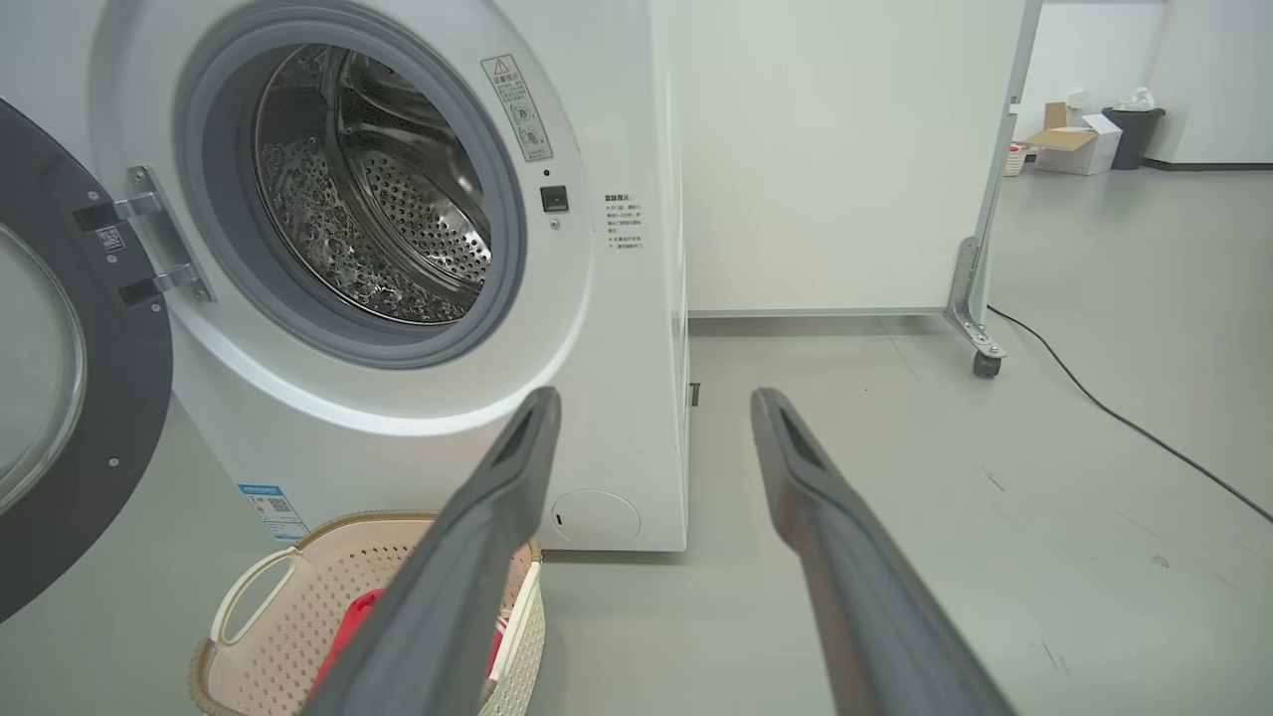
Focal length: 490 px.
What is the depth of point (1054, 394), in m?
0.85
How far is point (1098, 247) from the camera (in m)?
1.44
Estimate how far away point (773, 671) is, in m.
0.49
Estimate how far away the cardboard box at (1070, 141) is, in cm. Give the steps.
Physical size ≈ 35.6 cm
Endpoints: (1039, 132), (1113, 155)
Apparent size = √((1113 − 1039)² + (155 − 132)²) = 77 px
Depth = focal length × physical size ÷ apparent size = 490 × 35.6 ÷ 77 = 226.5 cm
